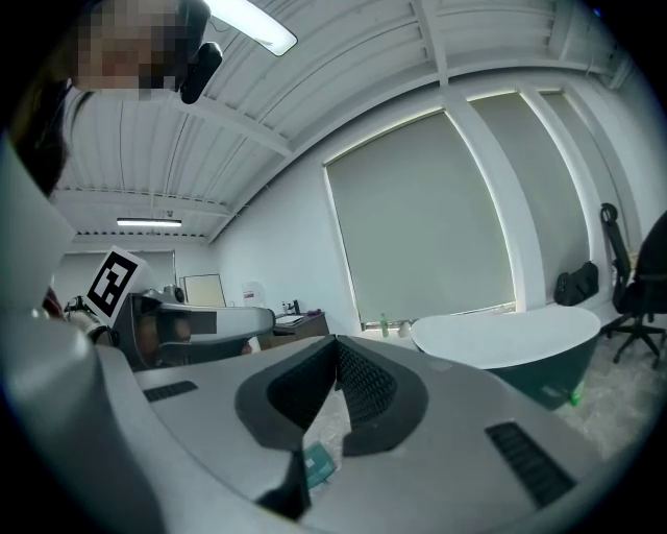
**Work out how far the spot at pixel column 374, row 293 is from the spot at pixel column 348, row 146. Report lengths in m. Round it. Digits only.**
1.8

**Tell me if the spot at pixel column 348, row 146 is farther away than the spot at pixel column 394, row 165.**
yes

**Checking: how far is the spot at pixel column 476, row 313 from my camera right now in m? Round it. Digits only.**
1.0

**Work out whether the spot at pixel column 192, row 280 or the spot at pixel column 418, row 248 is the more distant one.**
spot at pixel column 192, row 280

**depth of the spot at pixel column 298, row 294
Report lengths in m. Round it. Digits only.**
2.0

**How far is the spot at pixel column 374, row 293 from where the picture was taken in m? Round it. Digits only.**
1.6

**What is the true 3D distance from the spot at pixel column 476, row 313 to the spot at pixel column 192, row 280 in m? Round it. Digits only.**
5.2

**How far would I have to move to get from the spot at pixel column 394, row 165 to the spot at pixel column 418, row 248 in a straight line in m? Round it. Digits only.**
0.9

